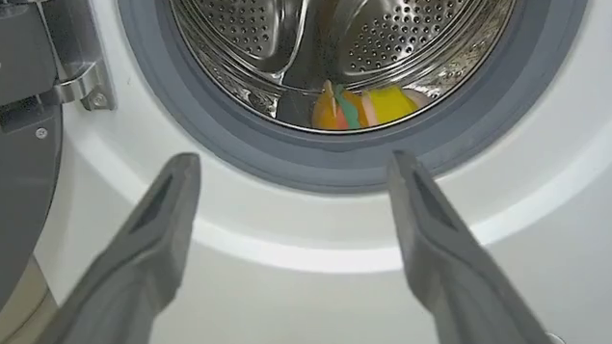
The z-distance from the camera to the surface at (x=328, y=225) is 46.1 cm.
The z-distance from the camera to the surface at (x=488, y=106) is 39.1 cm.
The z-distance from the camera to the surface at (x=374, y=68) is 78.6 cm.
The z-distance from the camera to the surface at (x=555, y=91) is 37.5 cm.
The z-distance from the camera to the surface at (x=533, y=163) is 41.3 cm.
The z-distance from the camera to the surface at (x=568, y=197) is 40.8 cm.
